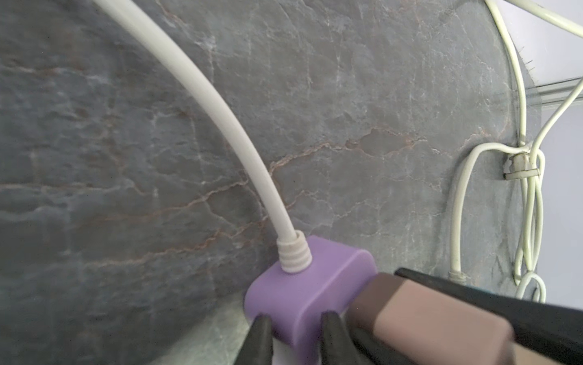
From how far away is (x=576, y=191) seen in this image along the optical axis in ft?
1.660

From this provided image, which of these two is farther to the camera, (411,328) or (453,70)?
(453,70)

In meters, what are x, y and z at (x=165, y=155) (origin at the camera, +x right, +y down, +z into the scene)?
(-0.043, -0.009, 0.094)

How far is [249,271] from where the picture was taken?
0.115m

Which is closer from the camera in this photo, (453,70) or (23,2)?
(23,2)

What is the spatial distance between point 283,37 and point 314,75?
23 mm

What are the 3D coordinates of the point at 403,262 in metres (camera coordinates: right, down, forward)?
(0.077, 0.051, 0.192)

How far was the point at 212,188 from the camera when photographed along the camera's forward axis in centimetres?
10.5

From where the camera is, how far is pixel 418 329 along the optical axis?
8.6 centimetres

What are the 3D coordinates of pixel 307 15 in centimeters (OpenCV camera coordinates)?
(0.8, -7.8, 13.4)

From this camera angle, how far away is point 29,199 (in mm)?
72

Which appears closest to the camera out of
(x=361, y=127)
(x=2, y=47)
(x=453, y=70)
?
(x=2, y=47)

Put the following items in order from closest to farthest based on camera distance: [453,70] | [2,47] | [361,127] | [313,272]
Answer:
[2,47]
[313,272]
[361,127]
[453,70]

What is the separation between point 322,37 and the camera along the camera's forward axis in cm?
14.1

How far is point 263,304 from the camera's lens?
0.344ft

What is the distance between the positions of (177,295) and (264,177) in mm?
49

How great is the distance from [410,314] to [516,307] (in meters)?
0.032

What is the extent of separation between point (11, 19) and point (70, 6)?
0.55 inches

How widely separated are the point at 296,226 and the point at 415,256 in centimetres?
11.8

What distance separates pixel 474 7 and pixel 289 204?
1.001ft

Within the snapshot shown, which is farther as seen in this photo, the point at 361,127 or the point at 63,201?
the point at 361,127

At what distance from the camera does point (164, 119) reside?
9.3 centimetres

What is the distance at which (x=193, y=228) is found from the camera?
10.0 cm
